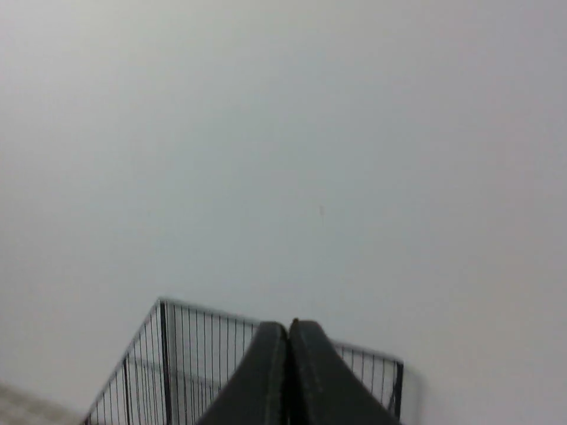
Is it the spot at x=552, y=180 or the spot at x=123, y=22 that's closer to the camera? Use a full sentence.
Comparing how far the spot at x=552, y=180 and the spot at x=123, y=22 are from the camera, the nearer is the spot at x=552, y=180.
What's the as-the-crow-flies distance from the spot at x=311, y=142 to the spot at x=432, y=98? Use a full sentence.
Taking depth into account, the spot at x=311, y=142 and the spot at x=432, y=98 are 134 mm apart.
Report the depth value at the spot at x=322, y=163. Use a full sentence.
The depth of the spot at x=322, y=163 is 590 mm.
